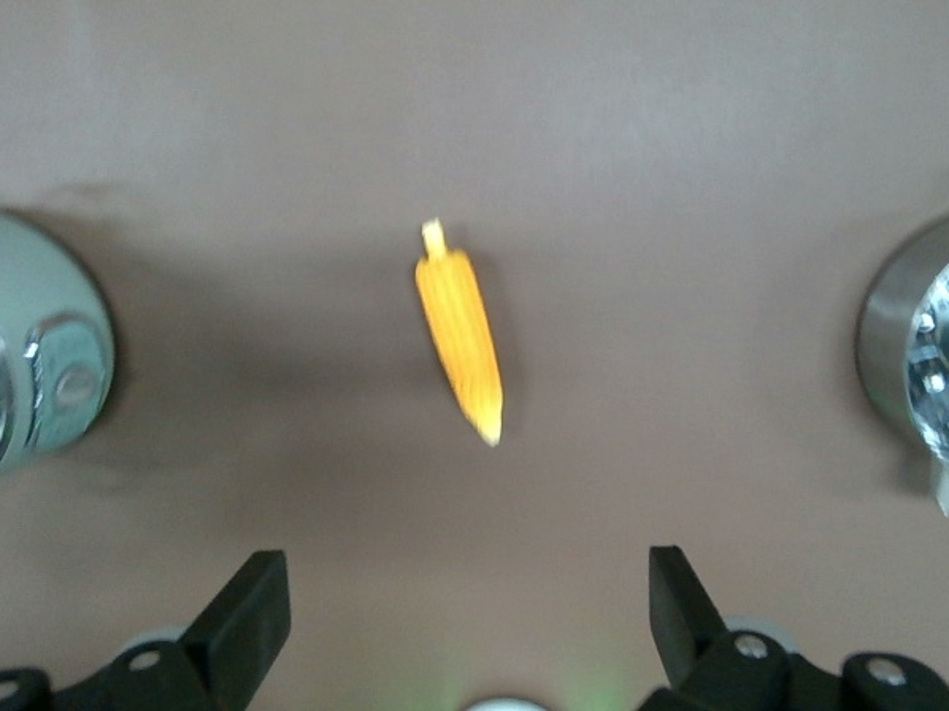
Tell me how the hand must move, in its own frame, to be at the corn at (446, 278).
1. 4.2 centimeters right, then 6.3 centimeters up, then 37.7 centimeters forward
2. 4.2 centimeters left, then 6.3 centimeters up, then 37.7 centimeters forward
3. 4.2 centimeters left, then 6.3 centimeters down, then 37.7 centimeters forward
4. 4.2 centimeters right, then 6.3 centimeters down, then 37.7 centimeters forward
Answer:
2
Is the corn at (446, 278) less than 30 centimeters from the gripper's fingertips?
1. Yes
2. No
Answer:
2
